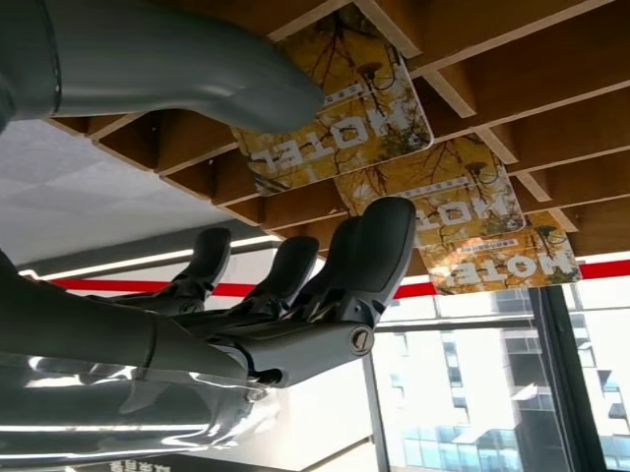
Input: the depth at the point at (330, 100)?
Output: about 10.0 cm
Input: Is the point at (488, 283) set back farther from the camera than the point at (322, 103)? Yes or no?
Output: yes
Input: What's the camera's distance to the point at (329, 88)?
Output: about 9.9 cm
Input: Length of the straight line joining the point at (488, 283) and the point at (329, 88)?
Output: about 11.2 cm
